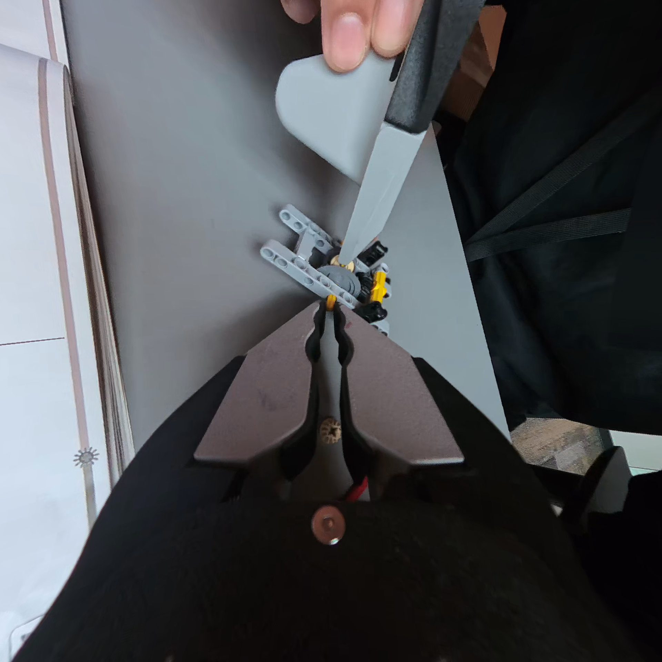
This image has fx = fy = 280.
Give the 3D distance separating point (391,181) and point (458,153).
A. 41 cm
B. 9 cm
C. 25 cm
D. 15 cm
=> C
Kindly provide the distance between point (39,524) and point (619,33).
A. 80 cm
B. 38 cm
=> B
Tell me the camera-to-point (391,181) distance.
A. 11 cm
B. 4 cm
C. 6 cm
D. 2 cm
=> A
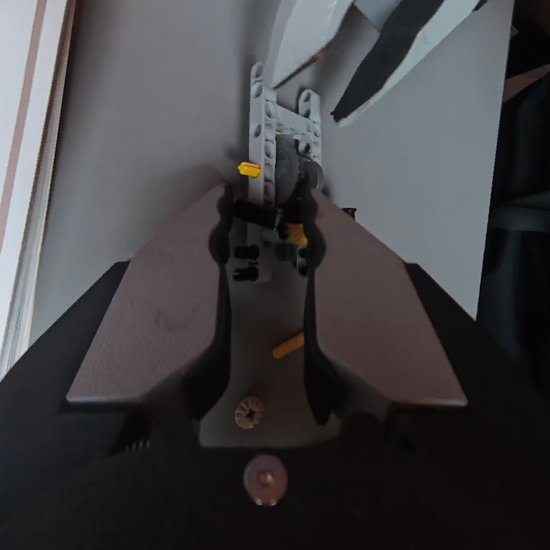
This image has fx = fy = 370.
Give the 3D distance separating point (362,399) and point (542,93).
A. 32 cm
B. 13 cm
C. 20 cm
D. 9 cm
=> A
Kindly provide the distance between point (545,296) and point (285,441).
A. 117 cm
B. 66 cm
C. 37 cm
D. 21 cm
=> D
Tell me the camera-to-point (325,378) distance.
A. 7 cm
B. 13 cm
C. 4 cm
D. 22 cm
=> A
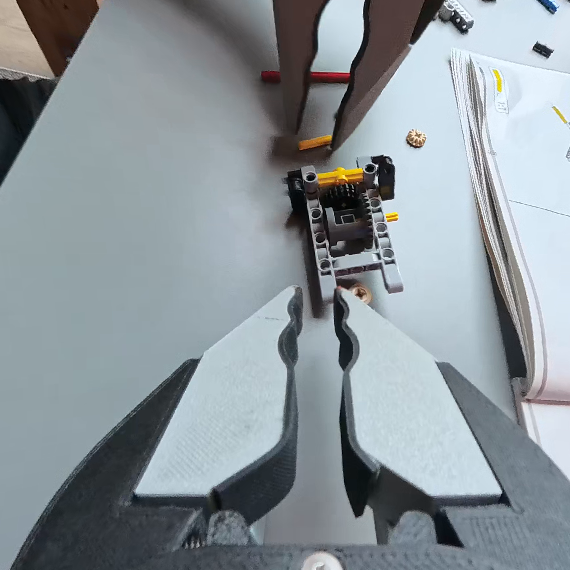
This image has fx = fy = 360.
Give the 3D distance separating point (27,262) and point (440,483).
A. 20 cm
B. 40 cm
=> A
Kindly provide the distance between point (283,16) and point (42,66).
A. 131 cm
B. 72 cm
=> A
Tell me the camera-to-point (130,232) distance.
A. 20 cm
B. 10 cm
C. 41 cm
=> A
